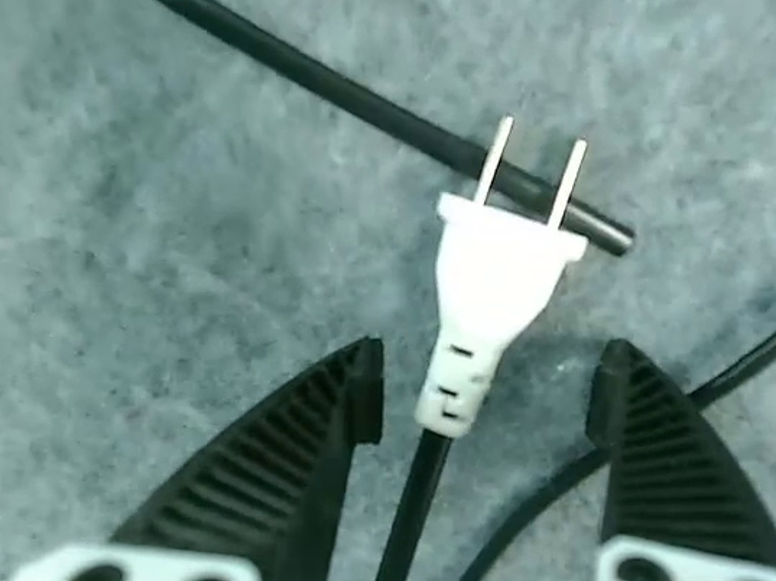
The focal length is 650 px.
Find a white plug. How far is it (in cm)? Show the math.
Location: (503, 260)
Opposite edges: (441, 243), (543, 309)
Apparent span = √((543 - 441)² + (309 - 243)²) = 121 px
Physical span ≈ 2.3 cm
Distance = focal length · physical span / apparent span = 650 · 2.3 / 121 = 12.4 cm
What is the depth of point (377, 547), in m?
0.160
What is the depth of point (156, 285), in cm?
15.4
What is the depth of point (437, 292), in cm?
13.9
